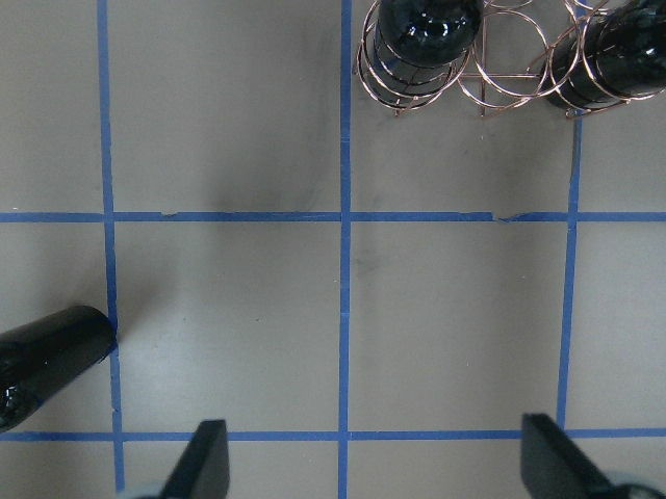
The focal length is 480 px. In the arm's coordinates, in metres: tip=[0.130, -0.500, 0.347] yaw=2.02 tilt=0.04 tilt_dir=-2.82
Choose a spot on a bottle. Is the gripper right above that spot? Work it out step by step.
Bottle: at (45, 352)
Spot straight below the gripper: (346, 288)
Gap right in the picture ≈ -0.248 m
Gap up in the picture ≈ -0.034 m
Picture right, in the arm's axes = (cos(yaw), sin(yaw)) = (cos(2.02), sin(2.02)) = (-0.434, 0.901)
Picture up, in the arm's axes = (-sin(yaw), cos(yaw)) = (-0.901, -0.434)
Move = gap right × picture right + gap up × picture up = -0.248 × (-0.434, 0.901) + (-0.034) × (-0.901, -0.434) = (0.138, -0.209) m
Target = tip + move = (0.130, -0.500) + (0.138, -0.209) = (0.268, -0.709) m
Distance to move = √(0.138² + (-0.209)²) = 0.250 m
Lined up (within 0.02 m)? 0.250 ≥ 0.02, so no
